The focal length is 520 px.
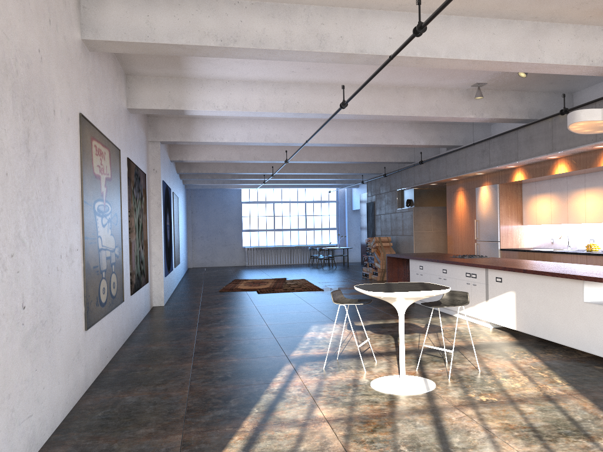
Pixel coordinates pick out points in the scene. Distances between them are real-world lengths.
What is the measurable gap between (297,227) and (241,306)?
14.4 meters

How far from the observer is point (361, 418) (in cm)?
414

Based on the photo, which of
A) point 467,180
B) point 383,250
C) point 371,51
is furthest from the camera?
point 383,250

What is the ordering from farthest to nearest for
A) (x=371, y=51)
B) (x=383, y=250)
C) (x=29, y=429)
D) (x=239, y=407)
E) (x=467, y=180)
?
(x=383, y=250)
(x=467, y=180)
(x=371, y=51)
(x=239, y=407)
(x=29, y=429)

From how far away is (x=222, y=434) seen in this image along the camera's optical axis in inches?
153

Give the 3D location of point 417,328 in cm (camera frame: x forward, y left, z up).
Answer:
(790, -143, -138)

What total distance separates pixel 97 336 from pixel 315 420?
2.82 m

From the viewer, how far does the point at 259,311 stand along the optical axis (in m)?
10.00

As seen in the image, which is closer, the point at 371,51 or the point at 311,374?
the point at 311,374

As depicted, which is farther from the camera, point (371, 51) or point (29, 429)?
point (371, 51)

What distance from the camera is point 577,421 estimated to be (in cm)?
399

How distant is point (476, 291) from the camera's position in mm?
8034

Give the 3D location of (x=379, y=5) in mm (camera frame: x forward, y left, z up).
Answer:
(5720, -610, 2551)

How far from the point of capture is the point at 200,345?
7.03m

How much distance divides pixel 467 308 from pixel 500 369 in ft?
9.50

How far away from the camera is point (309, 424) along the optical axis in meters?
4.05

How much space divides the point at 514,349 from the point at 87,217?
16.7 feet

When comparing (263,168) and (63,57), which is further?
(263,168)

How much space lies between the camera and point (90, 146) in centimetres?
545

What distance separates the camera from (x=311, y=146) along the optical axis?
14.5m

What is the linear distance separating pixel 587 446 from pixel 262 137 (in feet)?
30.1

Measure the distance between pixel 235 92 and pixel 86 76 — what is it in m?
3.27

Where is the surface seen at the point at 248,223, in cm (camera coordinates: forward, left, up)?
(2443, 351, 63)
